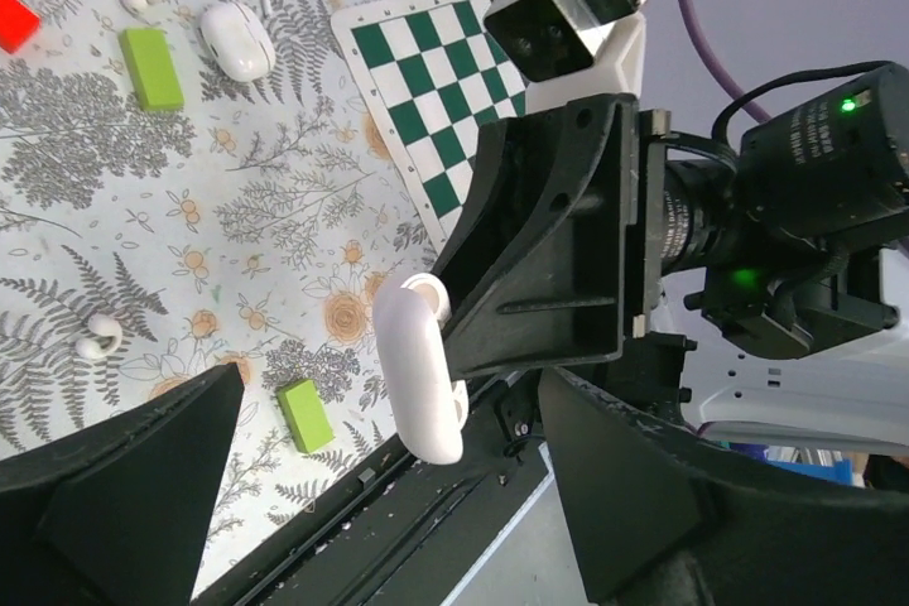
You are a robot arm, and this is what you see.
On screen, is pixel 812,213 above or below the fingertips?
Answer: Above.
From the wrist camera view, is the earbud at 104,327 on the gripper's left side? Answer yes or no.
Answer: Yes.
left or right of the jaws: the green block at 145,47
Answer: Left.
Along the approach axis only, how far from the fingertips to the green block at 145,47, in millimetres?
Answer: 274 mm.
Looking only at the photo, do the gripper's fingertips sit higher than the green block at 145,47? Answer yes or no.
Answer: No.
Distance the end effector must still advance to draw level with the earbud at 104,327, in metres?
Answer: 0.12 m.
